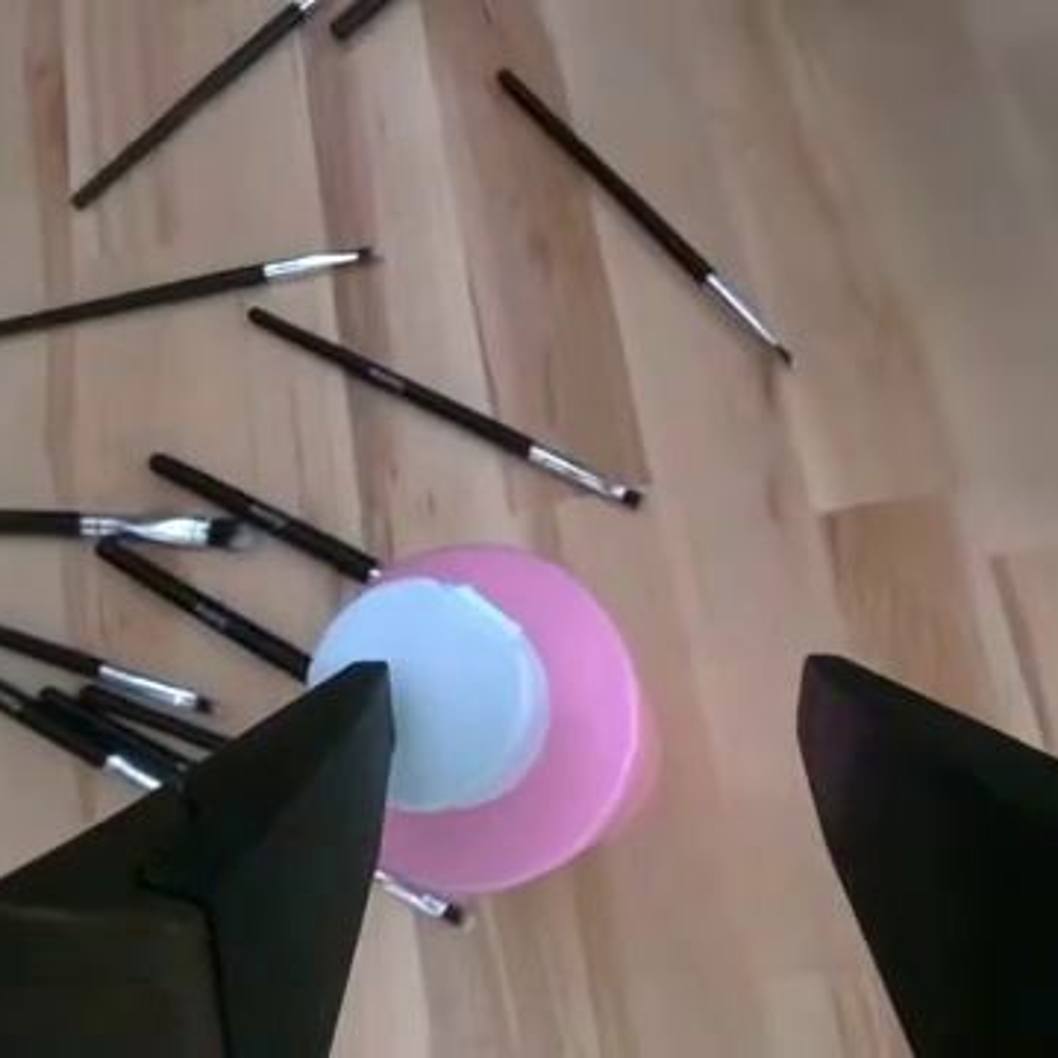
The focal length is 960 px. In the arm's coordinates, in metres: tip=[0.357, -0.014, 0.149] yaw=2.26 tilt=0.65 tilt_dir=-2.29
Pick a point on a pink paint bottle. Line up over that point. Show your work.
Pink paint bottle: pixel (459, 706)
Spot straight below the gripper: (630, 760)
Error right in the picture ≈ -0.018 m
Error up in the picture ≈ -0.002 m
Picture right, in the arm's axes = (cos(yaw), sin(yaw)) = (cos(2.26), sin(2.26)) = (-0.636, 0.772)
Picture up, in the arm's axes = (-sin(yaw), cos(yaw)) = (-0.772, -0.636)
Move = error right × picture right + error up × picture up = -0.018 × (-0.636, 0.772) + (-0.002) × (-0.772, -0.636) = (0.013, -0.013) m
Target = tip + move = (0.357, -0.014) + (0.013, -0.013) = (0.370, -0.027) m
Distance to move = √(0.013² + (-0.013)²) = 0.018 m
Already lined up (within 0.02 m)? 0.018 < 0.02, so yes
